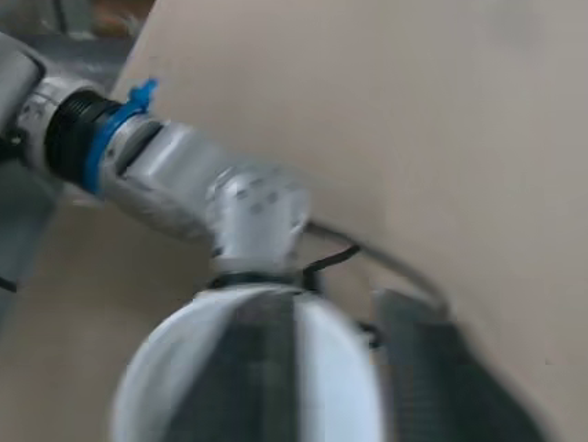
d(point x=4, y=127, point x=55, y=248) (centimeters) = 8
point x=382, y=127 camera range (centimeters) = 44
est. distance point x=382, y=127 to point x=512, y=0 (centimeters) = 31
